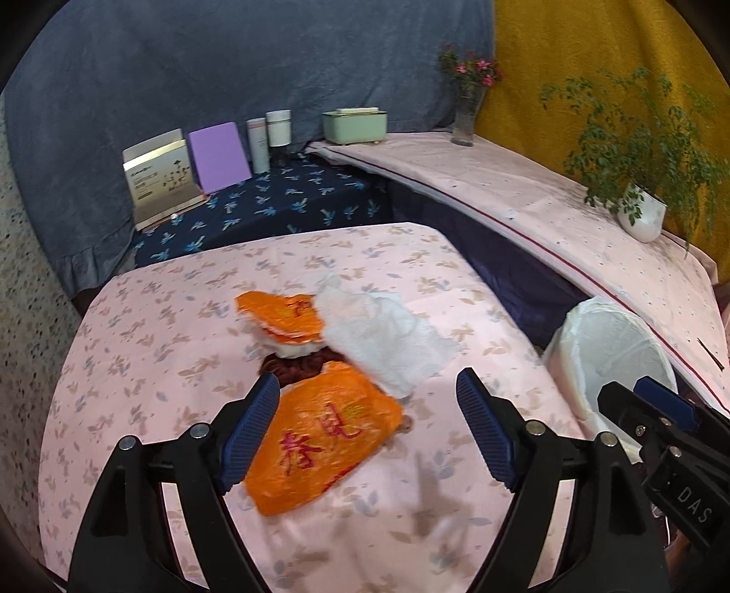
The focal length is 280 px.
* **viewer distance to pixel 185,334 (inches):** 11.5
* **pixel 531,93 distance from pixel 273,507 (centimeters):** 129.9
